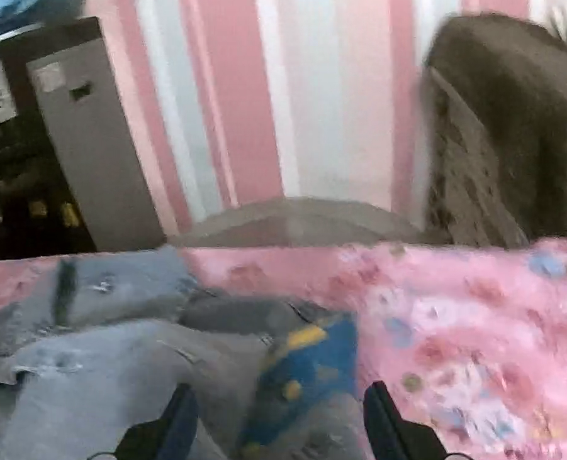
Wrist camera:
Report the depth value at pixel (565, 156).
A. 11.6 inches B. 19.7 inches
A. 11.6 inches
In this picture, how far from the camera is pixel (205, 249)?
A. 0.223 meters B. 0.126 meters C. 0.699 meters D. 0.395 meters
D. 0.395 meters
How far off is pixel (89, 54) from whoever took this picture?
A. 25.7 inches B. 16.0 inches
A. 25.7 inches
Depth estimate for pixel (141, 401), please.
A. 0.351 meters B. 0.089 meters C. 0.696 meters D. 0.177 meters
D. 0.177 meters
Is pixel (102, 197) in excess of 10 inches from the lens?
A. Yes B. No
A. Yes
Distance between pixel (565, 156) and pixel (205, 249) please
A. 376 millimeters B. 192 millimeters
A. 376 millimeters
